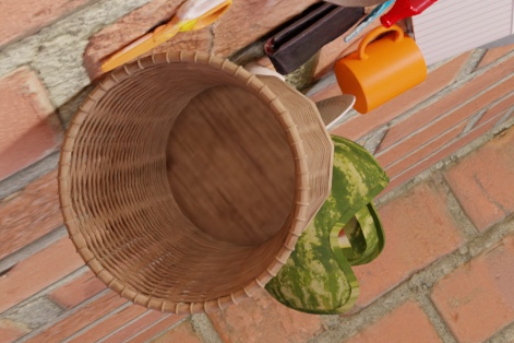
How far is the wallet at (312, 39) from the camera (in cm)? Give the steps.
Edge pixels: (275, 69), (364, 7)
Real size ≈ 11.6 cm
Size in the image = √((364 − 275)² + (69 − 7)²) = 108 px
Focal length ≈ 1000 px
Distance from the camera = focal length × real size ÷ size in the image = 1000 × 11.6 ÷ 108 = 107.4 cm
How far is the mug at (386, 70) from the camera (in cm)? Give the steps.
Edge pixels: (340, 90), (417, 45)
Real size ≈ 11.6 cm
Size in the image = √((417 − 340)² + (90 − 45)²) = 89 px
Distance from the camera = focal length × real size ÷ size in the image = 1000 × 11.6 ÷ 89 = 130.3 cm
